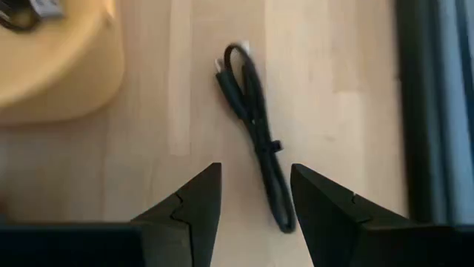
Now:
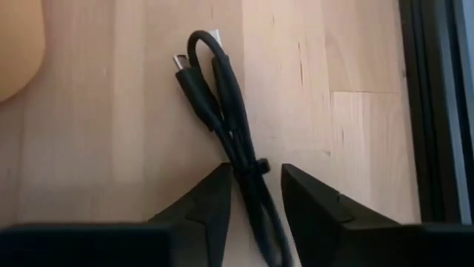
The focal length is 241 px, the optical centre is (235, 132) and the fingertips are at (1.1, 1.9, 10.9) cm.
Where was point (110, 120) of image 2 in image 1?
[166, 112]
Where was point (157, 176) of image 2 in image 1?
[199, 153]
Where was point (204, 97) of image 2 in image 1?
[235, 93]
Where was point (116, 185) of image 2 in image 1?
[170, 159]
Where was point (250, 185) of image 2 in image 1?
[267, 160]
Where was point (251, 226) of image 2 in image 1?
[266, 194]
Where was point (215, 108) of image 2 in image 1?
[243, 102]
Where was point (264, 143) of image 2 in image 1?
[279, 132]
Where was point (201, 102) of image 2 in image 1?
[233, 97]
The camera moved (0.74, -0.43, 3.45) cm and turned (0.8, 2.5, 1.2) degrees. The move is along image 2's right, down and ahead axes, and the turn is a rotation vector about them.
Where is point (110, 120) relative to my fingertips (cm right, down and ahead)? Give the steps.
Match in image 1: (166, 112)
Lens distortion: small
Corrected for the turn = (166, 112) rotated by (-0.8, -2.5, -1.2) degrees = (154, 117)
Disparity in x = 154 - 110 = 44 px
Pixels from centre = 154 - 235 = -81 px
Depth = (focal length * move right - pixels from centre * move ahead) / disparity = (241 * 0.74 - (-81) * 3.45) / 44 = (178.34 - (-279.45)) / 44 = 457.79 / 44 = 10.4 cm
Right of the camera = (x - centre x) * depth / focal length = (110 - 235) * 10.4 / 241 = -5.4 cm
Down from the camera = (y - centre y) * depth / focal length = (120 - 132) * 10.4 / 241 = -0.5 cm
Offset = (right, down, depth) - fingertips = (-5.4, -0.5, 10.4) - (1.1, 1.9, 10.9) = (-6.5, -2.4, -0.5) cm
If I closed now, would that point be between the fingertips? no
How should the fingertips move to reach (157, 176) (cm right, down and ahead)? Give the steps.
Match in image 1: (199, 153)
Lens distortion: small
Corrected for the turn = (199, 153) rotated by (-0.8, -2.5, -1.2) degrees = (189, 157)
Disparity in x = 189 - 157 = 32 px
Pixels from centre = 189 - 235 = -46 px
Depth = (focal length * move right - pixels from centre * move ahead) / disparity = (241 * 0.74 - (-46) * 3.45) / 32 = (178.34 - (-158.7)) / 32 = 337.04 / 32 = 10.5 cm
Right of the camera = (x - centre x) * depth / focal length = (157 - 235) * 10.5 / 241 = -3.4 cm
Down from the camera = (y - centre y) * depth / focal length = (176 - 132) * 10.5 / 241 = 1.9 cm
Offset = (right, down, depth) - fingertips = (-3.4, 1.9, 10.5) - (1.1, 1.9, 10.9) = (-4.5, 0.0, -0.4) cm
If I closed now, would that point be between the fingertips? maybe
